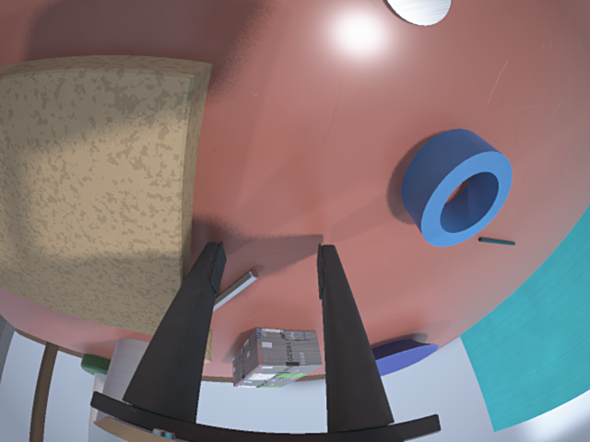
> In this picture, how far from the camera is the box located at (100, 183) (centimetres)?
approx. 5.4 centimetres
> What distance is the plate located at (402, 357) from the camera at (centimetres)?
approx. 29.6 centimetres
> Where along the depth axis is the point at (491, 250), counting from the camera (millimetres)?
approx. 149 millimetres
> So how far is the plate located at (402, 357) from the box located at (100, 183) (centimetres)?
approx. 37.8 centimetres
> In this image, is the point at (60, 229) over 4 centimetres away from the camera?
yes
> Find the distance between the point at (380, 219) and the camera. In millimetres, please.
approx. 110 millimetres
